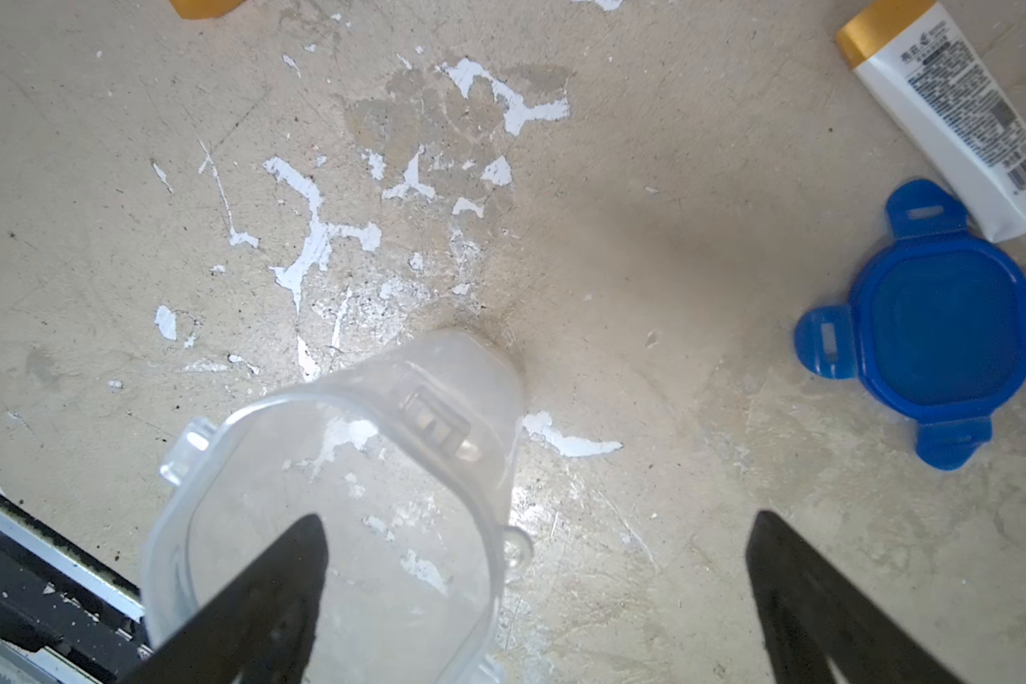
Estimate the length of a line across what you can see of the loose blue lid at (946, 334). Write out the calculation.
Real span ~ 8.9 cm
Opposite edges: (859, 270), (1019, 388)
Span in the image = sqrt((1019 - 859)**2 + (388 - 270)**2) = 199 px
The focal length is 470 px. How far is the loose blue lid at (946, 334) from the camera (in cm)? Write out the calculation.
Depth = focal length * real span / span in the image = 470 * 8.9 / 199 = 21.0 cm
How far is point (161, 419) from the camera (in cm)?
25.0
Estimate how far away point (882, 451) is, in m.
0.233
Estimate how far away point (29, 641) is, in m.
0.255
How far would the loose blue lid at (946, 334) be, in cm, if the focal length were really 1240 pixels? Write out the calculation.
Depth = focal length * real span / span in the image = 1240 * 8.9 / 199 = 55.5 cm
